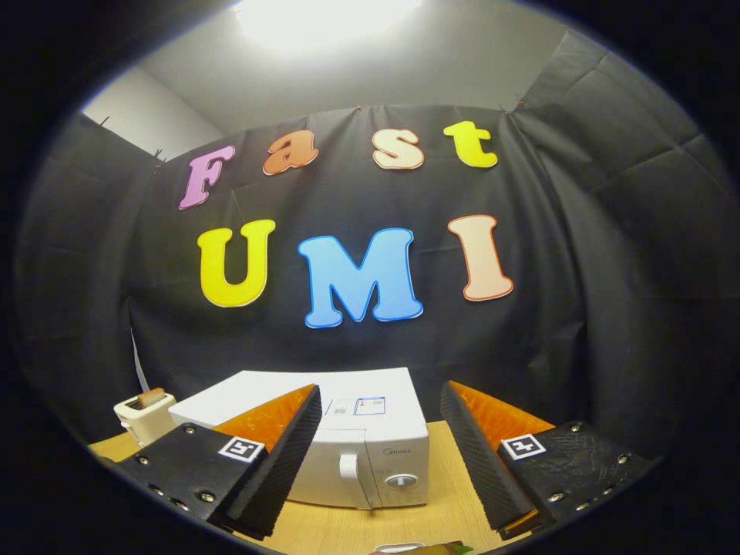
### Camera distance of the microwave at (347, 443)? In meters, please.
0.227

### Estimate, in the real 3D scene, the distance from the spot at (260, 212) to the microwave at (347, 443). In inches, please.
31.5

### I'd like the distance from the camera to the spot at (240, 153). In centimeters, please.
85.0

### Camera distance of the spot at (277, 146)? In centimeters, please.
84.0

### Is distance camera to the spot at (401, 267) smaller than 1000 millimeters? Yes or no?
yes

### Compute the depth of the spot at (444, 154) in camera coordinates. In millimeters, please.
789

